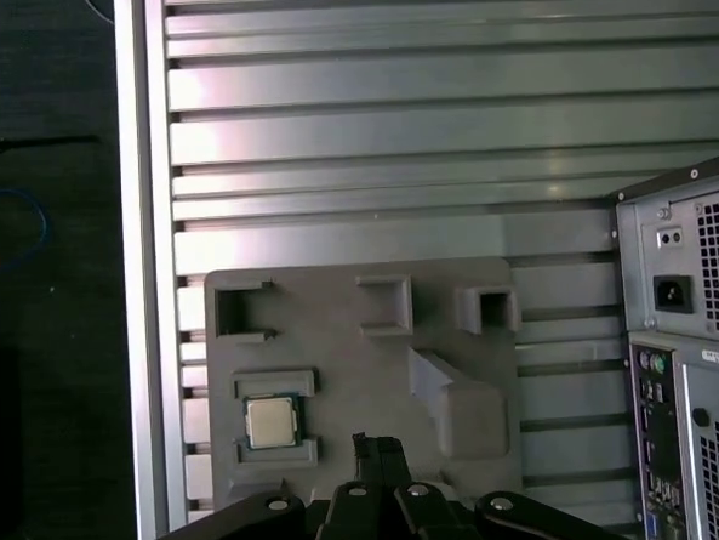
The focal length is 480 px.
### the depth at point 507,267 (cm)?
That's 34.6 cm.

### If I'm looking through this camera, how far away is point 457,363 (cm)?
Roughly 34.1 cm from the viewpoint.

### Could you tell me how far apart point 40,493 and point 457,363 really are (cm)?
Straight line: 125.3 cm.

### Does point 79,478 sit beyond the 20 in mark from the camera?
Yes

